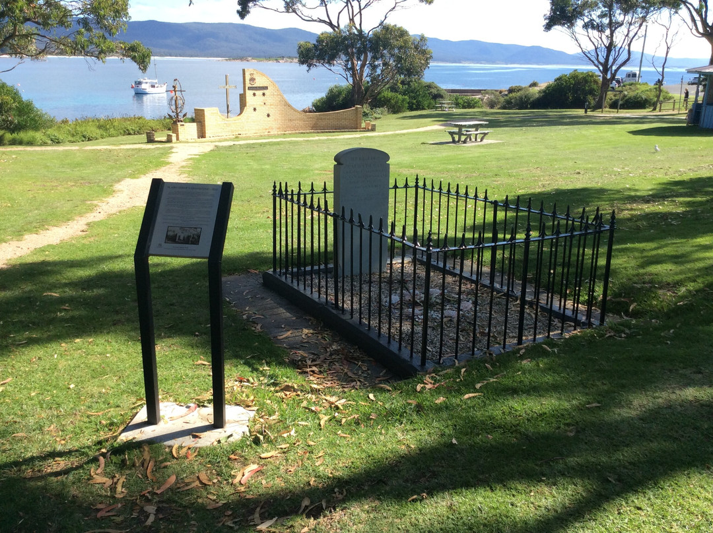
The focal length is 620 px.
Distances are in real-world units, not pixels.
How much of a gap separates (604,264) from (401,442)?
488 centimetres

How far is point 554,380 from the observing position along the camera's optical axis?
4883mm

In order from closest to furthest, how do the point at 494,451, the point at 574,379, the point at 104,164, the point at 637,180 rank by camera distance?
the point at 494,451
the point at 574,379
the point at 637,180
the point at 104,164

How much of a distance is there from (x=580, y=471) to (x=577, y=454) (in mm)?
188

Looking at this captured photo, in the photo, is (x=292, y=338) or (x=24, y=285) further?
(x=24, y=285)

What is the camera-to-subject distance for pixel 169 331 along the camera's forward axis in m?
6.36

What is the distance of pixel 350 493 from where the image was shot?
3604 millimetres

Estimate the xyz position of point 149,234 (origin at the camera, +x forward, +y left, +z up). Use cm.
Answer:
(420, 140, 22)

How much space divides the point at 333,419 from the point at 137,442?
136 cm

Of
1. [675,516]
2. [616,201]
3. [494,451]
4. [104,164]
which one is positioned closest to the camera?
[675,516]

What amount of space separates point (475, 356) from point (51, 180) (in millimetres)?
15072

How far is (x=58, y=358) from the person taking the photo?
5.69 metres

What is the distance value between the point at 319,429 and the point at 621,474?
198 cm

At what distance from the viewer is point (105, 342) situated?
6.07 m

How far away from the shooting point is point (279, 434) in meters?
4.34

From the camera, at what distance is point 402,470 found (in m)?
3.80

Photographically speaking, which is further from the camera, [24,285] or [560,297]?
[24,285]

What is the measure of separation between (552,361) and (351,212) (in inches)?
91.9

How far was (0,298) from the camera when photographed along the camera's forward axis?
7.35m

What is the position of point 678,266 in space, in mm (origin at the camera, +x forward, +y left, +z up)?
(7668, -3980, -4)

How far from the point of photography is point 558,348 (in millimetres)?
5586

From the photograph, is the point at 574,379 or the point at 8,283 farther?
the point at 8,283

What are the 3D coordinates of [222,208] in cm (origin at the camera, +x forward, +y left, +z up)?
(418, 91, 39)
